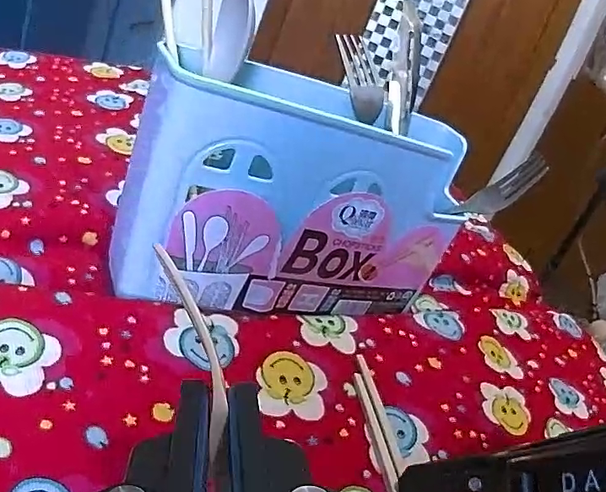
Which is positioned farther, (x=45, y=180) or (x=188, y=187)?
(x=45, y=180)

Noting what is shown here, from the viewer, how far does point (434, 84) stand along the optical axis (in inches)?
60.77

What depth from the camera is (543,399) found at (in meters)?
0.300

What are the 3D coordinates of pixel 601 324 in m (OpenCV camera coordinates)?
(0.393, 0.097, 0.595)

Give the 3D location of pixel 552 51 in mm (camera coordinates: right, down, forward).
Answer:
(794, -598, 1415)

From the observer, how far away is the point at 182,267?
0.234m

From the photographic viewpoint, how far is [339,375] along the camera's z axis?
0.252m

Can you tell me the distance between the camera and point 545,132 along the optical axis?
1417mm

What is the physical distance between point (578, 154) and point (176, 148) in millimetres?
1295

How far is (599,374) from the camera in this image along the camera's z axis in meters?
0.363

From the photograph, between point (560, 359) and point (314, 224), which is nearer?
point (314, 224)

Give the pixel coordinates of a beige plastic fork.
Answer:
(200, 323)

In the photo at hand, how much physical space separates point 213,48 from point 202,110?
51 millimetres

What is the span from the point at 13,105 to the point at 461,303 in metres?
0.370

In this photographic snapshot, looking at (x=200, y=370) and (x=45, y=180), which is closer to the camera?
(x=200, y=370)

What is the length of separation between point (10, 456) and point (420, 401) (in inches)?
7.65

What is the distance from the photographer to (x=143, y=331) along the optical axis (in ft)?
0.722

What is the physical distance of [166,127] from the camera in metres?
0.204

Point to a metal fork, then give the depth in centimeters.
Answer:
(504, 188), 29.7 centimeters
